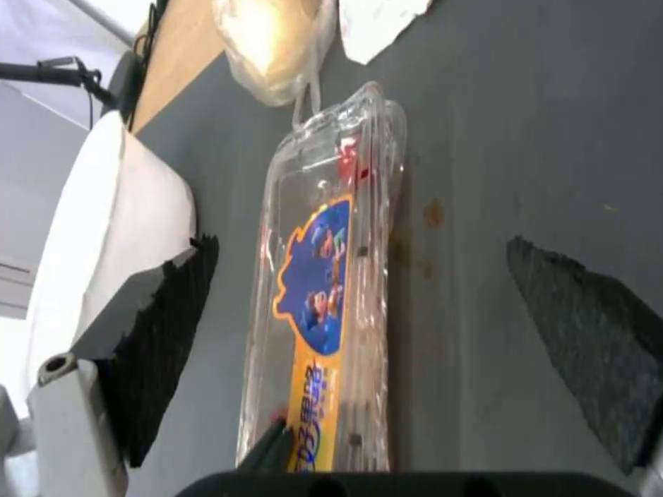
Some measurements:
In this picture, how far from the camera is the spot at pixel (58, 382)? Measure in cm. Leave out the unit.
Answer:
6.4
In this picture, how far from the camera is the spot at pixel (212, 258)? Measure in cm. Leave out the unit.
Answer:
11.8
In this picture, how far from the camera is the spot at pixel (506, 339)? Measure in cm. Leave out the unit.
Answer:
15.6
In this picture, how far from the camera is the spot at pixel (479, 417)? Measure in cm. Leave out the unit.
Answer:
15.6
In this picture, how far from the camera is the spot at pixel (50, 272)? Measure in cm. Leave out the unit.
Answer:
40.7
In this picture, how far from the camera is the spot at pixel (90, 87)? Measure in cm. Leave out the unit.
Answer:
70.1
